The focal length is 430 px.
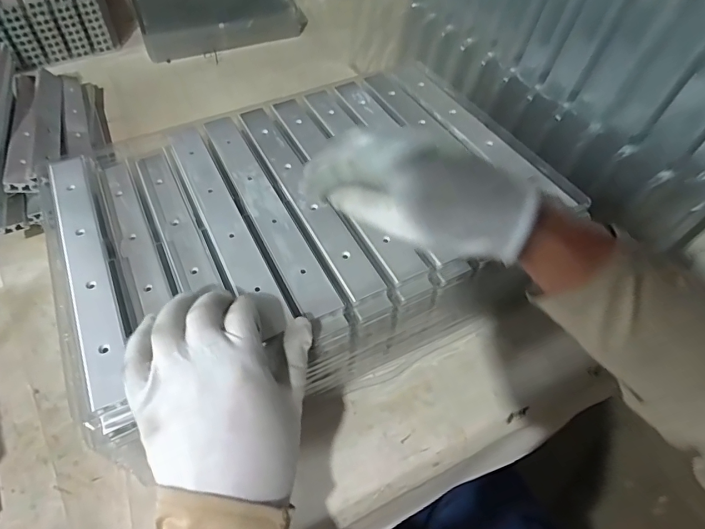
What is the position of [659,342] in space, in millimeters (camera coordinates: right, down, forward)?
(179, 46, 272)

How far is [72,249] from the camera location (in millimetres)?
332

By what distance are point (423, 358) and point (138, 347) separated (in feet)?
0.897

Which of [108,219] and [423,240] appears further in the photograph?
[108,219]

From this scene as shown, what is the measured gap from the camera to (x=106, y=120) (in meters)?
0.600

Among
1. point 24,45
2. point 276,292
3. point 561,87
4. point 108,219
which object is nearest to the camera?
point 276,292

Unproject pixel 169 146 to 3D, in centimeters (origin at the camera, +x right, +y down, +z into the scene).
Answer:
(-18.6, -11.9, 41.8)

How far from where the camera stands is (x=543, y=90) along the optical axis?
0.459 metres

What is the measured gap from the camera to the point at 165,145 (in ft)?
1.376

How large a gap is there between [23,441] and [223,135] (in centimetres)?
33.7

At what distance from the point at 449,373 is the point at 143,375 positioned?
0.934 feet

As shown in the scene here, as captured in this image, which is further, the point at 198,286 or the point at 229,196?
the point at 229,196

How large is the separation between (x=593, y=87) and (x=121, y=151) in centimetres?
46.1

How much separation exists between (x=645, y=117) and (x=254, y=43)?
589 mm

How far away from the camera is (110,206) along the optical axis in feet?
1.238

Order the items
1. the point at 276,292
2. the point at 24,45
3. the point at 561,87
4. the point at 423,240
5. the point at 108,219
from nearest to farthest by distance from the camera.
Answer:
the point at 423,240, the point at 276,292, the point at 108,219, the point at 561,87, the point at 24,45

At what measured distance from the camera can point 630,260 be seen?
267 mm

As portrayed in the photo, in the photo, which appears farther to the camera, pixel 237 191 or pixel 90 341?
pixel 237 191

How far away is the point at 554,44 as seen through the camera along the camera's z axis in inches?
17.04

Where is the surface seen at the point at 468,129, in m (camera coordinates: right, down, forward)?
(0.116, -0.138, 0.454)

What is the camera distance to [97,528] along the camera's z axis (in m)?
0.320

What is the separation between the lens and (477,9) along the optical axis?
0.489m

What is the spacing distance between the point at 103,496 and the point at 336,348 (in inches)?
8.93
